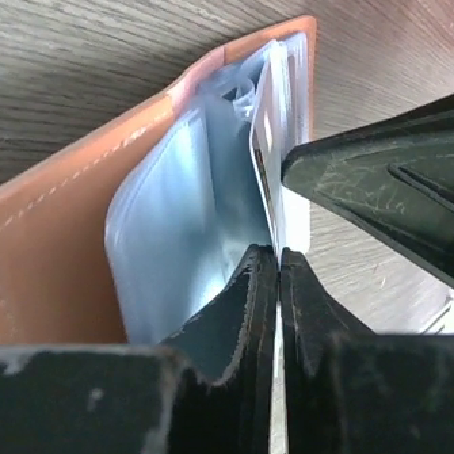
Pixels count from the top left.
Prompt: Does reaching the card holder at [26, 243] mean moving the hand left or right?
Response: Looks like left.

